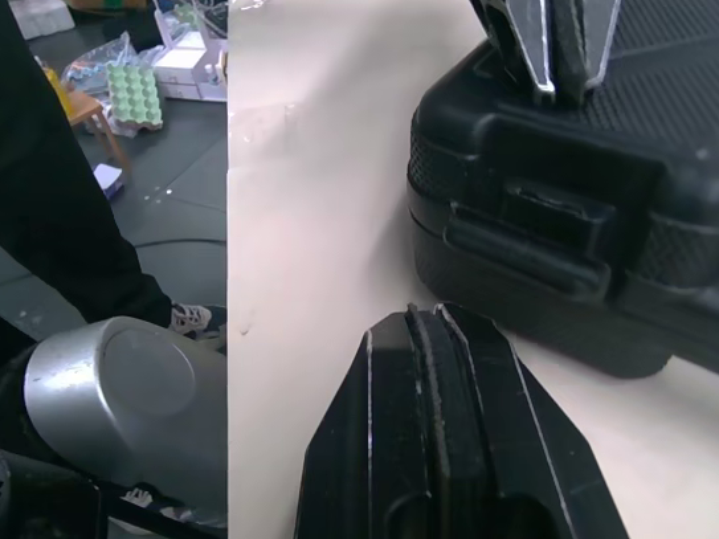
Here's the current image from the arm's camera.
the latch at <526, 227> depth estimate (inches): 4
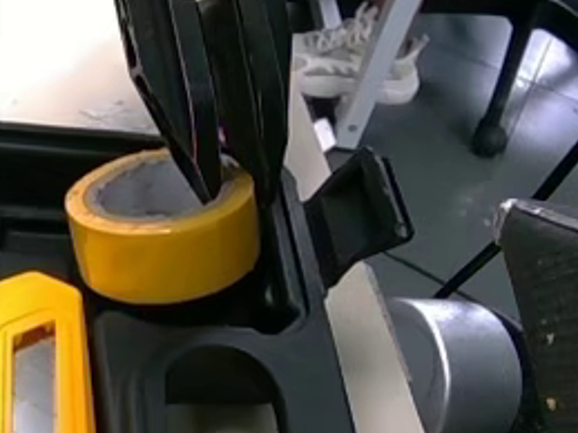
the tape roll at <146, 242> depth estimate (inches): 8
